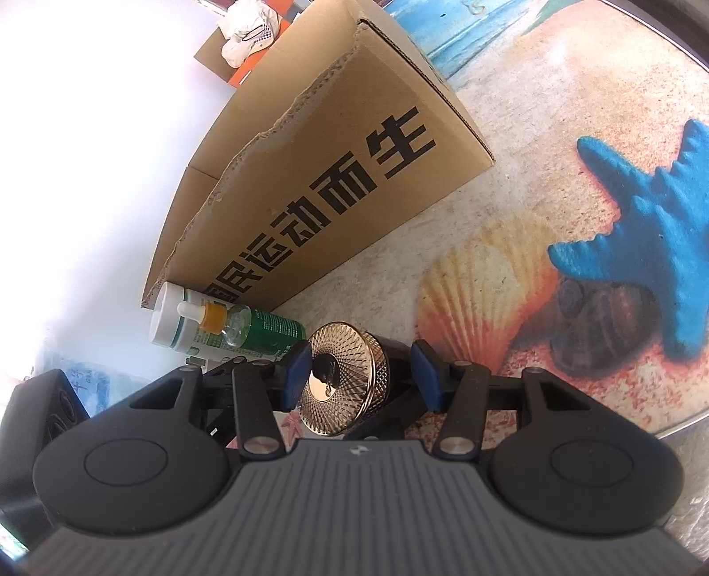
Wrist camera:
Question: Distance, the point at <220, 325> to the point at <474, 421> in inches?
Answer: around 7.3 in

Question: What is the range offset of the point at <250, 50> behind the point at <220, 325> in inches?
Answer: around 33.3 in

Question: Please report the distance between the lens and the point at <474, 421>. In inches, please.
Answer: around 2.6 in

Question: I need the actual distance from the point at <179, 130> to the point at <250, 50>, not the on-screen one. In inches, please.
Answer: around 16.6 in

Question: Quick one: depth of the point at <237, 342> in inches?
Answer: around 8.5 in

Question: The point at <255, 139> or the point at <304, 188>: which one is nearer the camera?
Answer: the point at <255, 139>

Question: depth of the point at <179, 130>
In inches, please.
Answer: around 41.9 in

